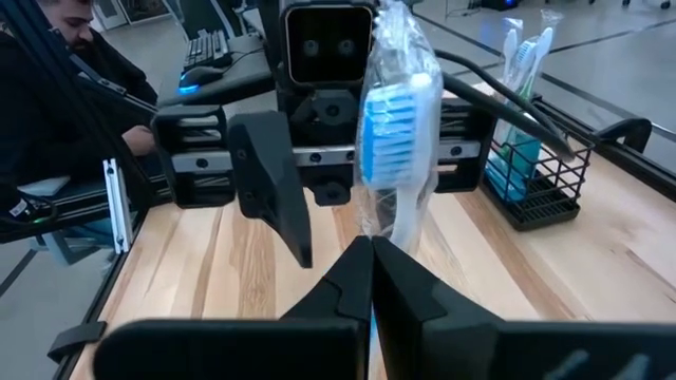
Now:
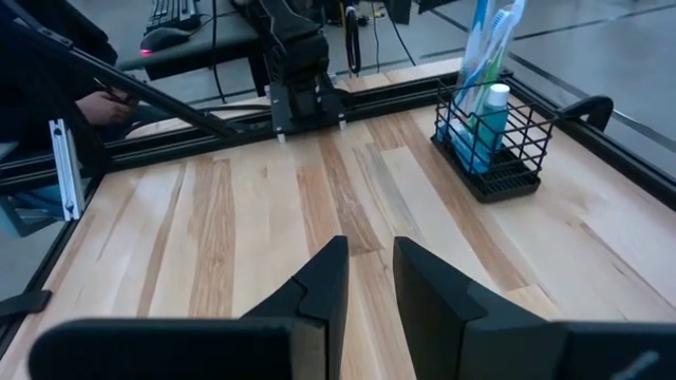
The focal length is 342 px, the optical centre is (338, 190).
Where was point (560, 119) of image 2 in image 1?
[596, 144]
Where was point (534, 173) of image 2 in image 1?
[573, 200]
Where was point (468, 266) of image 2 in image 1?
[507, 295]
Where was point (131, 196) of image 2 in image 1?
[175, 229]
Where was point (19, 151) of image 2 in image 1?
[70, 184]
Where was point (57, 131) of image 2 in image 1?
[110, 170]
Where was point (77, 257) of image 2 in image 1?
[128, 288]
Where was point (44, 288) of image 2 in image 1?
[100, 319]
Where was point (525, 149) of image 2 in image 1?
[562, 176]
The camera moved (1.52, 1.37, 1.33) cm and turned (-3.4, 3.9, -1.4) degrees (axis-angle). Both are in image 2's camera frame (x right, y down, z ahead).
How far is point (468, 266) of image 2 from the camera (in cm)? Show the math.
In image 1: (507, 295)
Lens distortion: small
Without the rotation = (507, 295) rotated by (3.4, -3.9, 1.4) degrees = (474, 274)
Disparity in y = 274 - 266 = 8 px, too small to triangulate
Depth by eye: about 35.4 cm
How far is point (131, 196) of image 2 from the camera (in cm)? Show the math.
In image 1: (175, 229)
Lens distortion: small
Without the rotation = (175, 229) rotated by (3.4, -3.9, 1.4) degrees = (146, 205)
Disparity in x = 146 - 131 = 15 px
Pixels from centre = 146 - 338 = -192 px
Depth = (focal length * move right - pixels from centre * move ahead) / disparity = (342 * 1.52 - (-192) * 1.33) / 15 = (519.84 - (-255.36)) / 15 = 775.2 / 15 = 51.7 cm
